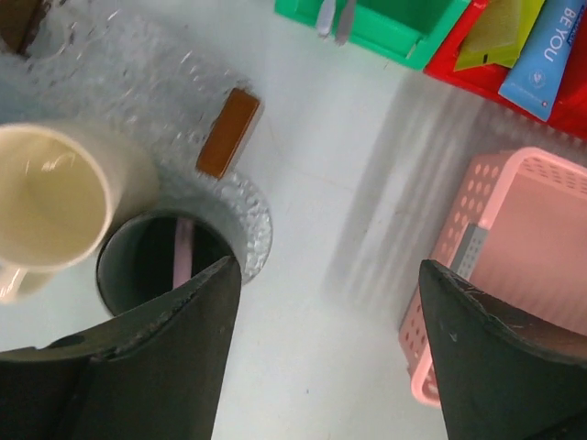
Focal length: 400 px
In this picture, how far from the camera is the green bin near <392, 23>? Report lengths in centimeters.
27.6 cm
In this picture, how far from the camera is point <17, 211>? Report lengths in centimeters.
29.6 cm
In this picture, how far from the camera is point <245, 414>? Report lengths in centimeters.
39.0 cm
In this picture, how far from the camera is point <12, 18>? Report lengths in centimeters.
26.3 cm
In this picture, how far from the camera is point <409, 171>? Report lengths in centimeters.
34.4 cm
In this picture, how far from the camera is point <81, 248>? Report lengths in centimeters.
27.2 cm
